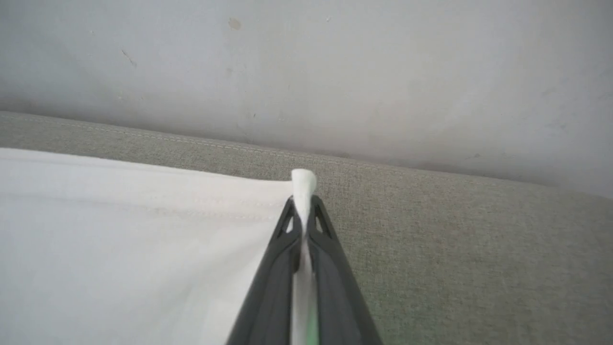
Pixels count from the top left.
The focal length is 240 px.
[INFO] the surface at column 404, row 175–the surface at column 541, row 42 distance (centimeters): 13.3
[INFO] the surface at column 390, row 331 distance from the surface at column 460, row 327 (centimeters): 4.4
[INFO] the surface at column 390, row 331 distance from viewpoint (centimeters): 13.2
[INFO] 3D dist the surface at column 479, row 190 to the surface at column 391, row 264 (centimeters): 9.5
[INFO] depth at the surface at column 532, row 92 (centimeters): 19.5
